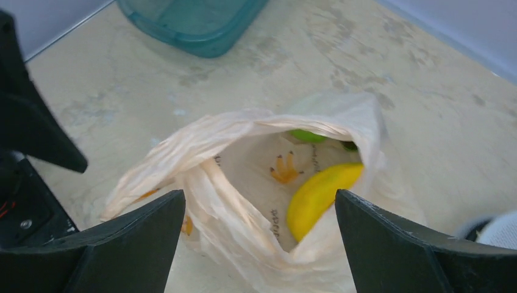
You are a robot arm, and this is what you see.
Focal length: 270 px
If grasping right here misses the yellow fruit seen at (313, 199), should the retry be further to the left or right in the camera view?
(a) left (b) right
(b) right
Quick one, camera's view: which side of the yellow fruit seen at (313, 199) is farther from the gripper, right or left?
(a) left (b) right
(b) right
